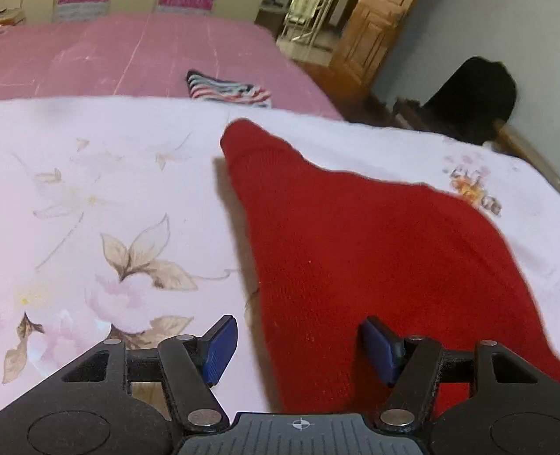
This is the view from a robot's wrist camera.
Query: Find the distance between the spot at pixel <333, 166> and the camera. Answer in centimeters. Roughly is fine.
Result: 32 centimeters
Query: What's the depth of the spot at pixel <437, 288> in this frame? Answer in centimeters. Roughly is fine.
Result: 16 centimeters
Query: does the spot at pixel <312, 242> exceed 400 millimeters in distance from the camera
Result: no
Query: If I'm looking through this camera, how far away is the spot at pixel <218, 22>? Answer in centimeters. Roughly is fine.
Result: 147 centimeters
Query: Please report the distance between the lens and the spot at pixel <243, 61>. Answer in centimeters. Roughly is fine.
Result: 109 centimeters
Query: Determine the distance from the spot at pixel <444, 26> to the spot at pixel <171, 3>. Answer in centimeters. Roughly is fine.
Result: 202 centimeters
